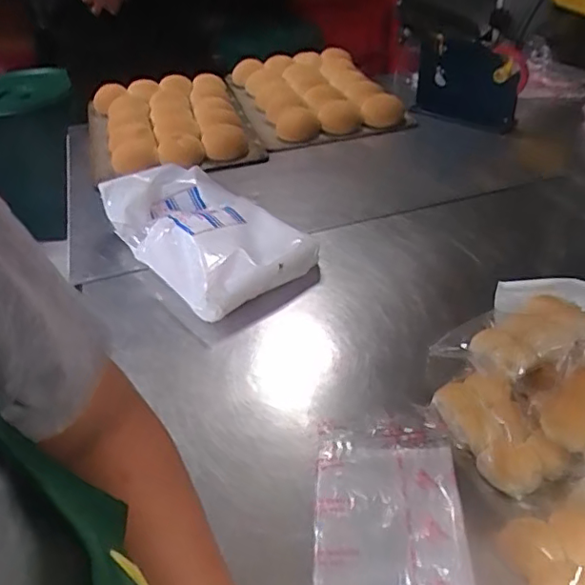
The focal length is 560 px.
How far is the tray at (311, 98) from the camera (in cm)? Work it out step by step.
Edge pixels: (230, 76), (415, 124)
Actual size ≈ 42.6 cm
Size in pixels = √((415 − 230)² + (124 − 76)²) = 191 px
Distance from the camera = focal length × actual size / size in pixels = 560 × 42.6 / 191 = 124.9 cm
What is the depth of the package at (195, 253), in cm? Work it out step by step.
Edge pixels: (99, 184), (317, 261)
Actual size ≈ 34.4 cm
Size in pixels = √((317 − 99)² + (261 − 184)²) = 231 px
Distance from the camera = focal length × actual size / size in pixels = 560 × 34.4 / 231 = 83.4 cm
